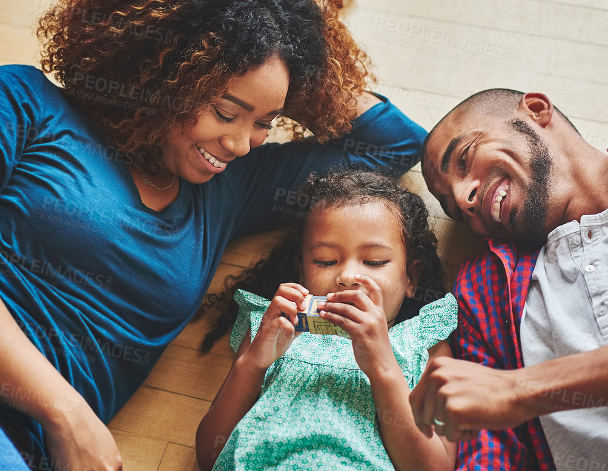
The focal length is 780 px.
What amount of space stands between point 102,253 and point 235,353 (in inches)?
20.5

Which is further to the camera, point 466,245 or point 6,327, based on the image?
point 466,245

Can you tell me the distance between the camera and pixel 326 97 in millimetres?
2031

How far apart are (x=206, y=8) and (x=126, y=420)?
1.07m

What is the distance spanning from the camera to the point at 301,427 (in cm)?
170

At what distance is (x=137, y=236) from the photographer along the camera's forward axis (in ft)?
5.85

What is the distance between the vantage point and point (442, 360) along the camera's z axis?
155 cm

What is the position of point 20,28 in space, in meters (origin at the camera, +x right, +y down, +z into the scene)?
(-1.02, -0.74, 2.83)

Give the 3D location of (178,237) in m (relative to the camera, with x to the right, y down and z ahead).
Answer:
(-0.30, 0.00, 1.87)

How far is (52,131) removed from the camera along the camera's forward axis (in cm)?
178

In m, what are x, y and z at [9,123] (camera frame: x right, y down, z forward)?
(-0.62, -0.24, 1.67)

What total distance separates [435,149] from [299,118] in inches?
14.8

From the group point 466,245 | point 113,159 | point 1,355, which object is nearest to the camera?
point 1,355

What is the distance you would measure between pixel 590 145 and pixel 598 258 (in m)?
0.42

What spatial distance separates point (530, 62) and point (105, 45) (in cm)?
142

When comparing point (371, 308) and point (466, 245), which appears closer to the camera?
point (371, 308)

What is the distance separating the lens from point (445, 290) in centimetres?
214

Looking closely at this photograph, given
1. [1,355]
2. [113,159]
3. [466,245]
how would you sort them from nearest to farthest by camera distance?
[1,355] → [113,159] → [466,245]

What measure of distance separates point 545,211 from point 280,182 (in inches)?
27.8

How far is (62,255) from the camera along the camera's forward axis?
170cm

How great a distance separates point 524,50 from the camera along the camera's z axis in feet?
8.55

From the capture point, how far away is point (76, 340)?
172cm

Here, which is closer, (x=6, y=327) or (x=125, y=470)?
(x=6, y=327)
